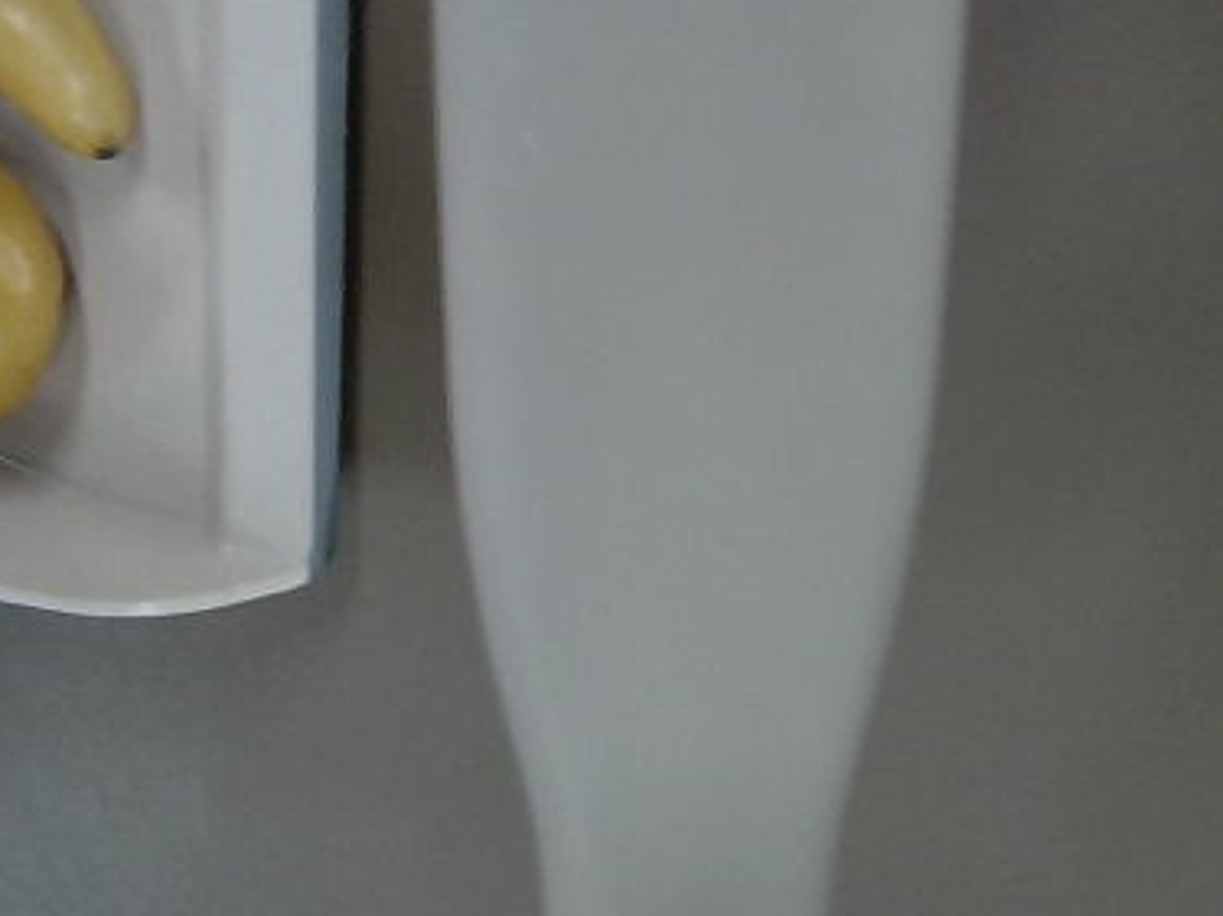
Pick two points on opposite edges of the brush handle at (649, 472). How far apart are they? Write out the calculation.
True size ≈ 3.7 cm
Edges: (461, 472), (918, 472)
Apparent size = 918 - 461 = 457 px
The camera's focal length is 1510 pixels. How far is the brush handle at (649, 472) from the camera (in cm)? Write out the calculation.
Depth = focal length × true size / apparent size = 1510 × 3.7 / 457 = 12.2 cm
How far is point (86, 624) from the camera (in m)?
0.349
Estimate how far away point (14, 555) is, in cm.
32.6
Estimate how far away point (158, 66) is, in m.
0.308
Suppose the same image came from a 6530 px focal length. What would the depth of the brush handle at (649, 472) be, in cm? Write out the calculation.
Depth = focal length × true size / apparent size = 6530 × 3.7 / 457 = 52.9 cm
